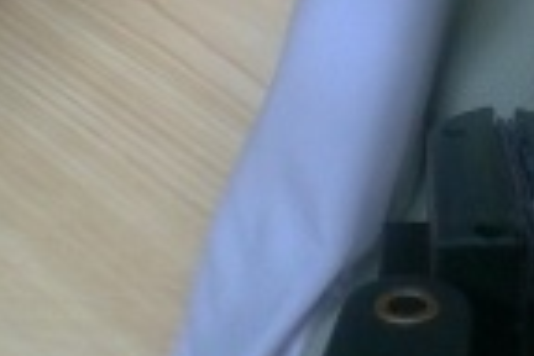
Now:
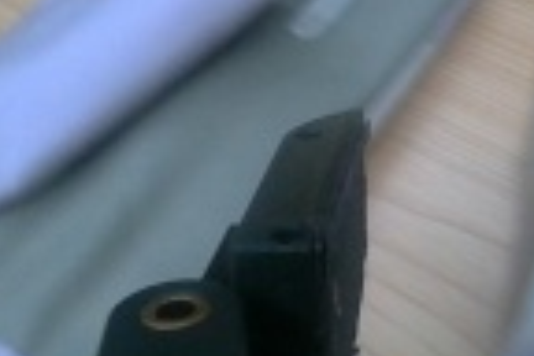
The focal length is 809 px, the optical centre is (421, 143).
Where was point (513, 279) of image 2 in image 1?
out of view
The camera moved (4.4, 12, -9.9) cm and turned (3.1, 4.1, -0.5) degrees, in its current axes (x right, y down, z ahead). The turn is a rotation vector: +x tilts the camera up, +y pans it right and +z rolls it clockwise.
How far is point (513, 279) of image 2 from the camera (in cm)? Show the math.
Same point in image 1: out of view, so can't triangulate
Depth by eye ≈ 19.3 cm
